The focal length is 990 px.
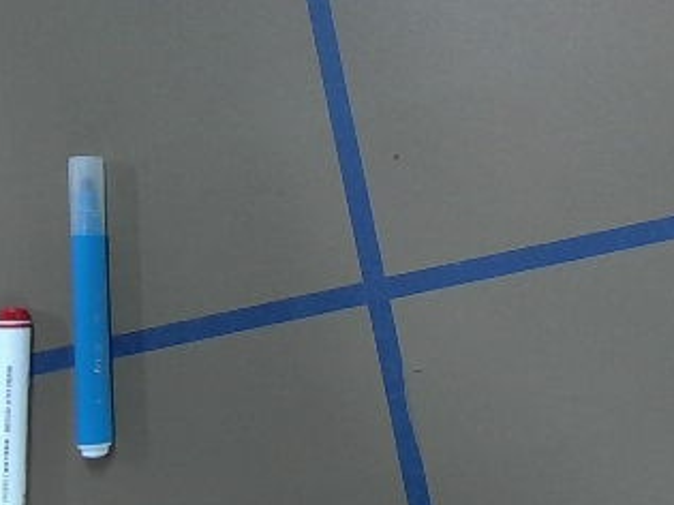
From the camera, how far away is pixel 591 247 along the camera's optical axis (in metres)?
0.43

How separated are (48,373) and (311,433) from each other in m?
0.12

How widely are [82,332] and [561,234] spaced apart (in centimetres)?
21.5

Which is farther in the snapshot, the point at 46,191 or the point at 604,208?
the point at 46,191

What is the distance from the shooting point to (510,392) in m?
0.43

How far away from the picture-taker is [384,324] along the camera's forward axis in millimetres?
437

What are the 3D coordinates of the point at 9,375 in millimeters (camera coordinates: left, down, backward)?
(143, 54, -441)

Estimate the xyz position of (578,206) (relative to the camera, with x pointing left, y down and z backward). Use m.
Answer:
(-0.106, -0.020, -0.429)

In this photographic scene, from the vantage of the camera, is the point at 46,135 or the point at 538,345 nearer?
the point at 538,345

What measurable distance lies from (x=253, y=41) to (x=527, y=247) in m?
0.15

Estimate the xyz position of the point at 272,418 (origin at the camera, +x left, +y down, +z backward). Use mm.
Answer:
(28, 73, -441)

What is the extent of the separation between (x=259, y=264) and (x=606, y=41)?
18.3cm

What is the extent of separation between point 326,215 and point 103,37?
0.13 meters

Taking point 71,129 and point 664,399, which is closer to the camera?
point 664,399

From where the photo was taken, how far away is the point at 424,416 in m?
0.43

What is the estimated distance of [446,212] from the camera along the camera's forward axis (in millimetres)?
436

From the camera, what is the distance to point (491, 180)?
43.4 cm

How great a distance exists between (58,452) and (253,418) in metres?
0.09

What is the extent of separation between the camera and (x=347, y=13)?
443 millimetres

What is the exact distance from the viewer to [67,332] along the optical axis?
45.3 centimetres

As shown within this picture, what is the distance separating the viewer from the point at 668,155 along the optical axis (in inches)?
16.75
